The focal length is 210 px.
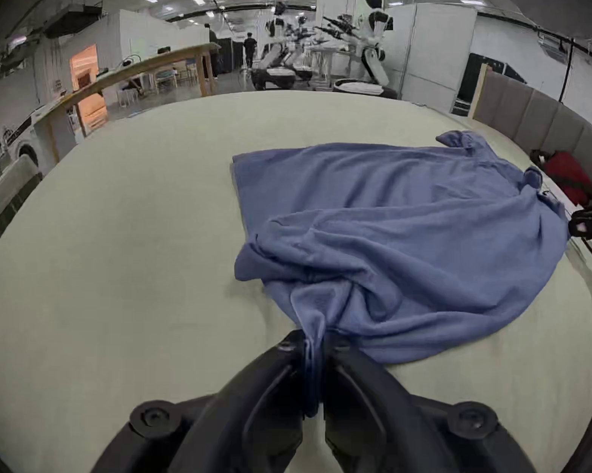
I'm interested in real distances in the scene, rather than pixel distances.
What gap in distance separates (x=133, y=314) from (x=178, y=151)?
29.6 cm

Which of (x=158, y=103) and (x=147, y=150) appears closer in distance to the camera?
(x=147, y=150)

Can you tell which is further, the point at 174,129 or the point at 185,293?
the point at 174,129

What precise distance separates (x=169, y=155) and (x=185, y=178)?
0.358 feet

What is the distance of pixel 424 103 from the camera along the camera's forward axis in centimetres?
223.4

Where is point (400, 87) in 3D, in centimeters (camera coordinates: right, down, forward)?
(154.0, -231.4, 251.2)

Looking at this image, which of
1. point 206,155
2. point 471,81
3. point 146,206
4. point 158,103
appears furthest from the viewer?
point 158,103

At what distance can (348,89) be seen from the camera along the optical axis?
1914mm

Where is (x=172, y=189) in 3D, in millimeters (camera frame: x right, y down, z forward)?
(-156, -60, 240)

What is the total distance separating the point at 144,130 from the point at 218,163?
403mm

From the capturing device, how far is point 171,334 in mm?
122

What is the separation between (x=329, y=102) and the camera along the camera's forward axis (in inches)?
22.78

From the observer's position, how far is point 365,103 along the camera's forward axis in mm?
622

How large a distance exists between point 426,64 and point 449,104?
2.329 feet

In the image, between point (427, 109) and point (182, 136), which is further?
point (427, 109)

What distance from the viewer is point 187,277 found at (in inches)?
6.03

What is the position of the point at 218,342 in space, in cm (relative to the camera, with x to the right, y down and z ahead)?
(-5.1, 6.7, 12.0)

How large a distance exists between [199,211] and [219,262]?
74mm

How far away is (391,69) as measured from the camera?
2.508 m

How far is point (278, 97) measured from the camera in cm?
62.1

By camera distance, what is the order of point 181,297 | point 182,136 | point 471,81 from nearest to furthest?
point 181,297, point 182,136, point 471,81

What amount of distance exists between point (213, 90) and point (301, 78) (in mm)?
2849

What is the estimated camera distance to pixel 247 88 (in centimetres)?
323.0
